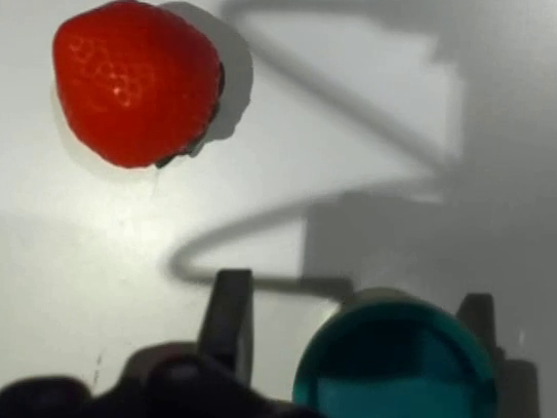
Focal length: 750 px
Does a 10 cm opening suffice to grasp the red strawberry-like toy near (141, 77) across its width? Yes.
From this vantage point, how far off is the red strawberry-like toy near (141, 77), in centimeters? 19.3 cm.
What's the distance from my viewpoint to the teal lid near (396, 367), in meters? 0.190 m.
